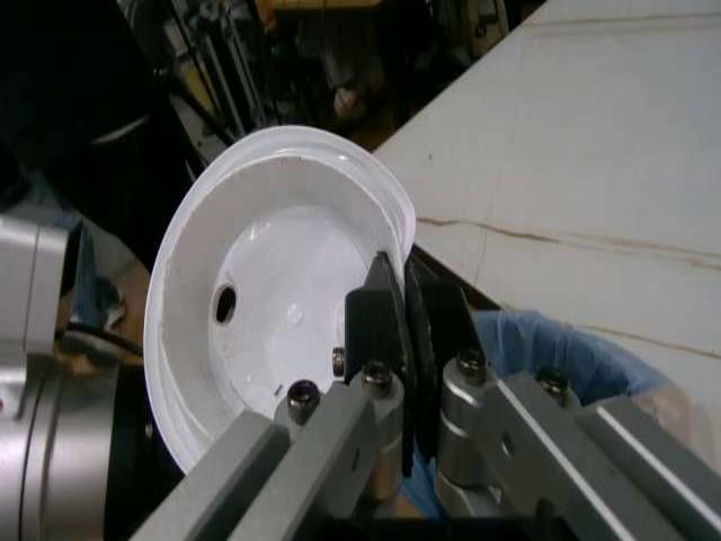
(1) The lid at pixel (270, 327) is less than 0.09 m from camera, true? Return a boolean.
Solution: false
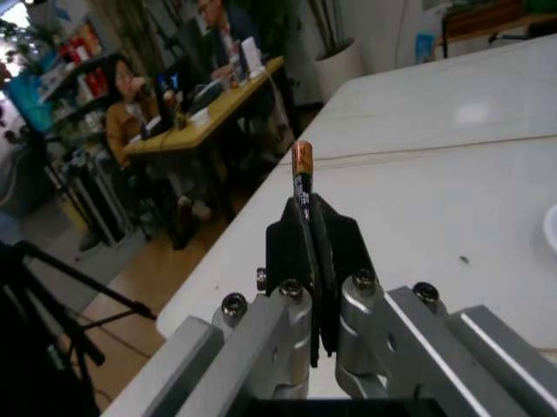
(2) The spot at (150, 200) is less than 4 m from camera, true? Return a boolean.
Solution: true
